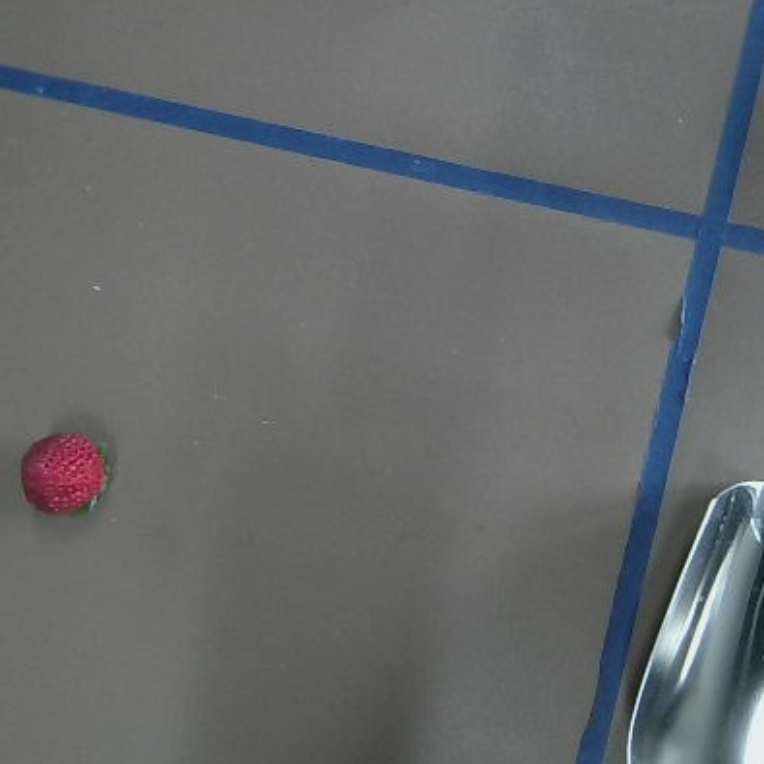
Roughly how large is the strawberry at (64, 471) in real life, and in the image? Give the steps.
Actual span ≈ 3.0 cm
Edges: (64, 434), (64, 511)
Span in pixels = 511 − 434 = 77 px
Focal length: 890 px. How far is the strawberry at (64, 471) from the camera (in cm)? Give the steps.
Distance = focal length × actual span ÷ span in pixels = 890 × 3.0 ÷ 77 = 34.7 cm
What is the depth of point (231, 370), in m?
0.368
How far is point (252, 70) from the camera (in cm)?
37.6
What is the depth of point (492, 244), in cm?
36.5
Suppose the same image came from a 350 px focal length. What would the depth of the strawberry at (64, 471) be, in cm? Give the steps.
Distance = focal length × actual span ÷ span in pixels = 350 × 3.0 ÷ 77 = 13.6 cm
